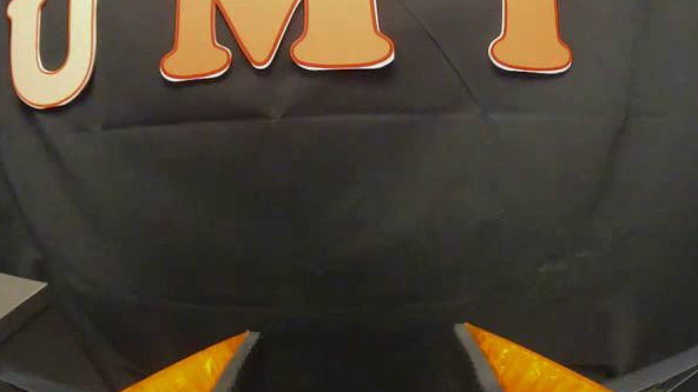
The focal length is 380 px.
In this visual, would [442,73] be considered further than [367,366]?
No

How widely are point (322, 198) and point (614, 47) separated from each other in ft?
2.145

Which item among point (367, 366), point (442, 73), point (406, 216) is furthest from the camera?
point (367, 366)

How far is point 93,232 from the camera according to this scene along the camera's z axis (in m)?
0.640

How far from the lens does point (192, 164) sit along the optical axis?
599mm

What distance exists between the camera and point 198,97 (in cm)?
56.3

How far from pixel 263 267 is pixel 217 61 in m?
0.413

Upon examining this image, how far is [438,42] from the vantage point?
1.797ft

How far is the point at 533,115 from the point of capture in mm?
589

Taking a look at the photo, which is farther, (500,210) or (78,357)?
(78,357)

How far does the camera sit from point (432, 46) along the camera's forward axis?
0.549 meters

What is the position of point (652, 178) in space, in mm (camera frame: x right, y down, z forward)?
(663, -33, 632)

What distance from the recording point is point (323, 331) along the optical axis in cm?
71.1

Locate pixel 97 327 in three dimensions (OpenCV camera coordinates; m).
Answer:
(-0.614, 0.379, 0.720)

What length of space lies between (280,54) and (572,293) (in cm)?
80.7

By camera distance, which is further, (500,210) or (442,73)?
(500,210)

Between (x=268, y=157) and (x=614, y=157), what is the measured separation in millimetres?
658

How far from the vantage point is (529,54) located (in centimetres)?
55.4

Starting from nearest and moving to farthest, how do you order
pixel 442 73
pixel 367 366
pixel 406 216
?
pixel 442 73, pixel 406 216, pixel 367 366

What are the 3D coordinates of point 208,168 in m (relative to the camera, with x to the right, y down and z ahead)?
(-0.235, -0.050, 0.602)

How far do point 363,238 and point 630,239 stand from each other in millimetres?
608

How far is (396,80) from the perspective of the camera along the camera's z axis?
0.567 metres

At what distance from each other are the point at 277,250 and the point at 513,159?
0.449 m
